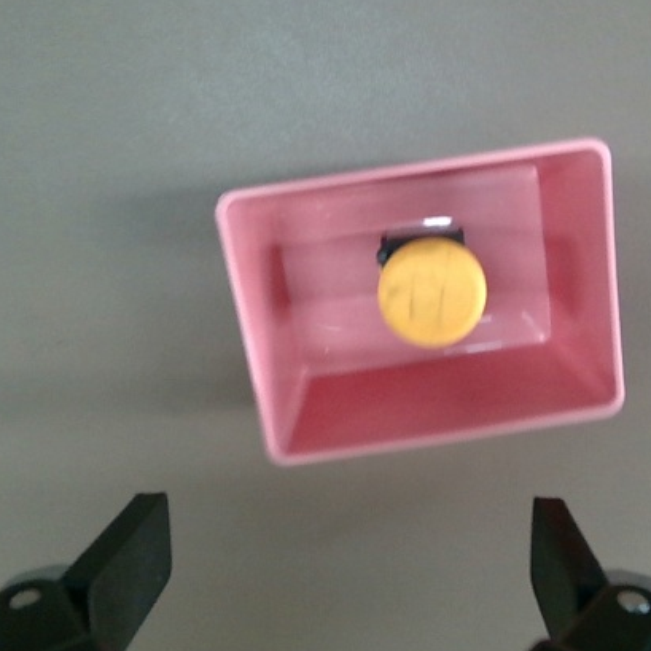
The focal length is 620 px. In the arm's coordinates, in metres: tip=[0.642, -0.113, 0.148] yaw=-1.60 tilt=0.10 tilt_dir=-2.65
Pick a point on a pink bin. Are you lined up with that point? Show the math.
Pink bin: at (341, 389)
Where the gripper would land: (358, 351)
Offset right in the picture: about -0.008 m
Offset up in the picture: about -0.014 m
Picture right, in the arm's axes = (cos(yaw), sin(yaw)) = (cos(-1.60), sin(-1.60)) = (-0.029, -1.000)
Picture up, in the arm's axes = (-sin(yaw), cos(yaw)) = (1.000, -0.029)
Move = offset right * picture right + offset up * picture up = -0.008 * (-0.029, -1.000) + (-0.014) * (1.000, -0.029) = (-0.014, 0.008) m
Target = tip + move = (0.642, -0.113) + (-0.014, 0.008) = (0.628, -0.105) m
Length of the move = sqrt((-0.014)^2 + 0.008^2) = 0.016 m
Lined up (within 0.02 m)? 0.016 < 0.02, so yes
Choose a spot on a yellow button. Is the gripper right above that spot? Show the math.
Yellow button: at (433, 293)
Where the gripper would land: (358, 351)
Offset right in the picture: about 0.029 m
Offset up in the picture: about 0.046 m
Picture right, in the arm's axes = (cos(yaw), sin(yaw)) = (cos(-1.60), sin(-1.60)) = (-0.029, -1.000)
Picture up, in the arm's axes = (-sin(yaw), cos(yaw)) = (1.000, -0.029)
Move = offset right * picture right + offset up * picture up = 0.029 * (-0.029, -1.000) + 0.046 * (1.000, -0.029) = (0.045, -0.030) m
Target = tip + move = (0.642, -0.113) + (0.045, -0.030) = (0.687, -0.143) m
Length of the move = sqrt(0.045^2 + (-0.030)^2) = 0.054 m
Lined up (within 0.02 m)? 0.054 >= 0.02, so no
